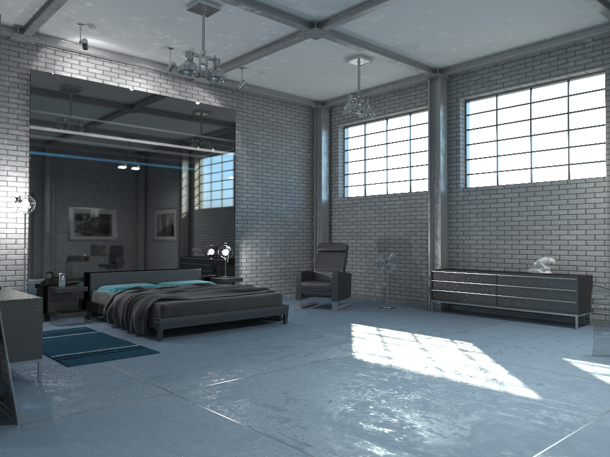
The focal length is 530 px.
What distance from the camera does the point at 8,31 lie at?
23.1 ft

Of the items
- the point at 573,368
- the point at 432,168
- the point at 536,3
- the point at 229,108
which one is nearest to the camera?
the point at 573,368

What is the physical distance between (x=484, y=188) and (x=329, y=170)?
3.55m

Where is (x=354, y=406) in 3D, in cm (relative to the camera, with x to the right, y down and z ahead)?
(34, 124, 368)

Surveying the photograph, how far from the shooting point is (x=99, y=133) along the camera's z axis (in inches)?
311

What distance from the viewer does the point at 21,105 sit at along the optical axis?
7.32 m

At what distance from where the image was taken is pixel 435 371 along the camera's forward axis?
15.3ft

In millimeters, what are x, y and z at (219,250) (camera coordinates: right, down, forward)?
(-1459, 371, 9016)

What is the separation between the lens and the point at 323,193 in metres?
10.8

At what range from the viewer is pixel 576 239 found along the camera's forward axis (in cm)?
736

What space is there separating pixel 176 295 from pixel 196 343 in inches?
34.0

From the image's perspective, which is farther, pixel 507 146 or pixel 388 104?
pixel 388 104

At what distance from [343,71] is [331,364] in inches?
221

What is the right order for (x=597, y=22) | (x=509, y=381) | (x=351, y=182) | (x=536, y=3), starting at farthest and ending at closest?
1. (x=351, y=182)
2. (x=597, y=22)
3. (x=536, y=3)
4. (x=509, y=381)

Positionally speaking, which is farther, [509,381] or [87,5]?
[87,5]

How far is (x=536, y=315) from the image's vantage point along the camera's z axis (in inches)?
305

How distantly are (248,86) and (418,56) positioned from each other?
3162mm

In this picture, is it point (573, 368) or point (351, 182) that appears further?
point (351, 182)

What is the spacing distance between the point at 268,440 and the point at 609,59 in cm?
686

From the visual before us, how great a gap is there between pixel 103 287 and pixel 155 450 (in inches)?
200

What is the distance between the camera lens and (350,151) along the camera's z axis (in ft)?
35.6

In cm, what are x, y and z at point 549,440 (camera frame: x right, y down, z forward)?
(142, 123, 306)

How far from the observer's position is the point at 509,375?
450cm
